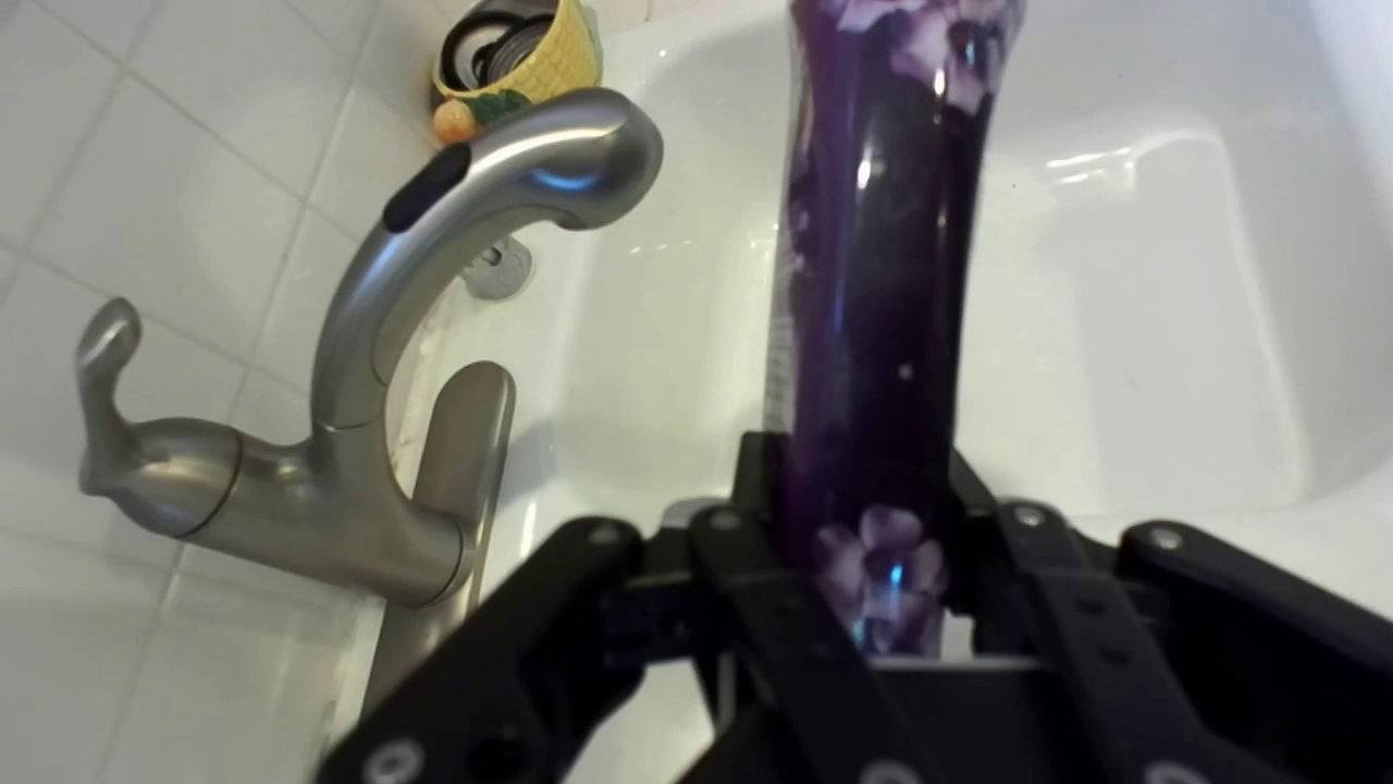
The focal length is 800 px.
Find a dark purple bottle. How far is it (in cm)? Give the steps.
Pixel: (897, 58)
Opposite edges: (772, 315), (961, 327)
Size in the image = √((961 − 772)² + (327 − 315)²) = 189 px
Actual size ≈ 3.4 cm
Depth = focal length × actual size ÷ size in the image = 800 × 3.4 ÷ 189 = 14.4 cm
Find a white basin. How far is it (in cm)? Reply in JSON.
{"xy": [1178, 395], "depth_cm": 53.5}
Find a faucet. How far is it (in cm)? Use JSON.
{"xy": [301, 507], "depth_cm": 37.0}
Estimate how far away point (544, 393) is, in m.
0.517
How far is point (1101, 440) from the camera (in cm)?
54.9
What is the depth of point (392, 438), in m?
0.552
